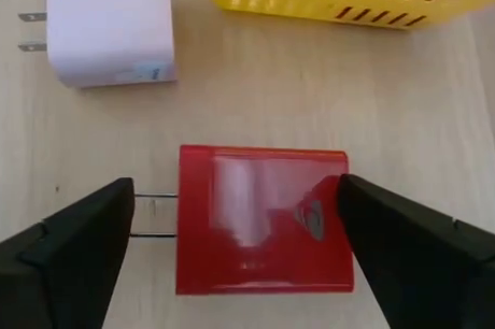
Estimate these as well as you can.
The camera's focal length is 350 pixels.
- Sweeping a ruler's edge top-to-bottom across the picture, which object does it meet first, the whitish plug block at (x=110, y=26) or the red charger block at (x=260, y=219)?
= the whitish plug block
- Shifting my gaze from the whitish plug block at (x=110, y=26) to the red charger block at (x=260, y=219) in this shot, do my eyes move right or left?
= right
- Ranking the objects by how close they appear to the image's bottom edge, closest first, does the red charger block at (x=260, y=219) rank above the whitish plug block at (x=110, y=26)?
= yes
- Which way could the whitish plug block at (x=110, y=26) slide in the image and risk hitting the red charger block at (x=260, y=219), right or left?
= right
